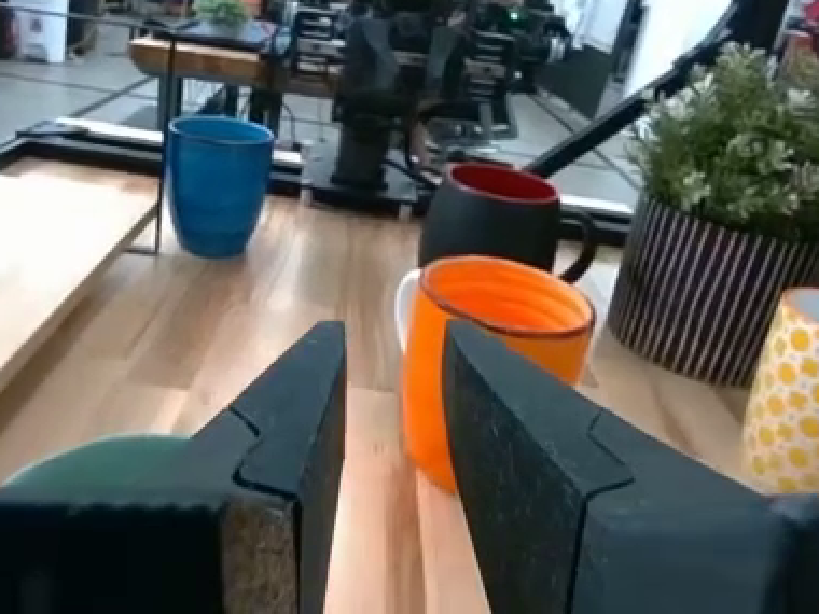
Suppose a laser rangefinder on the camera measures both. Which reflection returns later, the teal green ceramic mug at 115,462 or the dark mug at 494,214?
A: the teal green ceramic mug
B: the dark mug
Answer: B: the dark mug
To keep a tool well away from the orange mug at 494,291, on which side of the teal green ceramic mug at 115,462 should it wait, left or right in the image?
A: right
B: left
Answer: B: left
Assuming the lens faces north, is the dark mug at 494,214 west or east of the teal green ceramic mug at 115,462?
A: east
B: west
Answer: A: east
Would a depth camera at this viewpoint give the dark mug at 494,214 a lesser depth reading than the teal green ceramic mug at 115,462?
A: no
B: yes
Answer: A: no
Reading the picture downward from its upper edge, which comes last, the teal green ceramic mug at 115,462 or the dark mug at 494,214?
A: the teal green ceramic mug
B: the dark mug
Answer: A: the teal green ceramic mug
If a horizontal line swept up the image from its bottom edge, which would it touch first, the dark mug at 494,214 or the teal green ceramic mug at 115,462?
A: the dark mug
B: the teal green ceramic mug
Answer: B: the teal green ceramic mug
